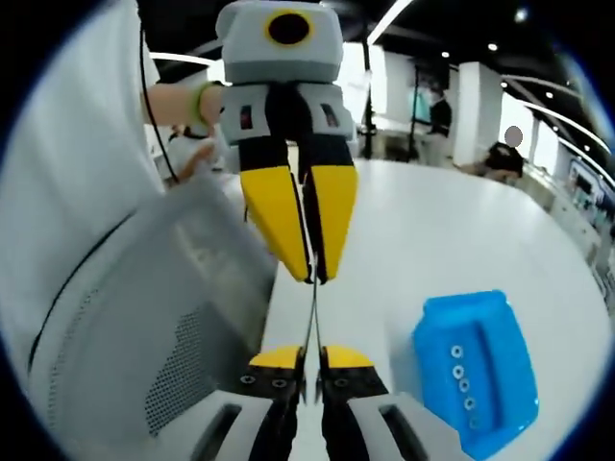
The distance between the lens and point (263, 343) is 193 mm.
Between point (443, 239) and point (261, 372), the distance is 364 mm.
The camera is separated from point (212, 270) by 204 mm.
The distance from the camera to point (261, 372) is 70 mm.
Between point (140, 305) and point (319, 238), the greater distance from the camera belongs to point (140, 305).
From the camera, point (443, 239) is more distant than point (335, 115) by 215 mm.
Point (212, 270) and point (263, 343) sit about 96 mm from each other.
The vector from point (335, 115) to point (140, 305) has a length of 215 mm.
